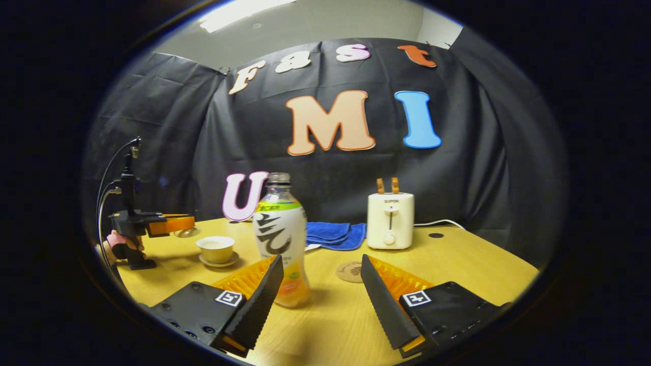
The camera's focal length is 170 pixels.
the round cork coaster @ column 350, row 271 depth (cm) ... 29.8
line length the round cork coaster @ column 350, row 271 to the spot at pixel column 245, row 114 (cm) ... 100.3
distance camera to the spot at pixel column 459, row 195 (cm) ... 51.0
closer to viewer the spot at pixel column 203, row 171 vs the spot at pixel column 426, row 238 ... spot at pixel column 426, row 238
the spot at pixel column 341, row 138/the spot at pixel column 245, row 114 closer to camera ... spot at pixel column 341, row 138
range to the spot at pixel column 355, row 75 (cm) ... 59.5
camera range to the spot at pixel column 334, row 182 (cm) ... 69.2
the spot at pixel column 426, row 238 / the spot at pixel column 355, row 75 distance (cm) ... 83.1
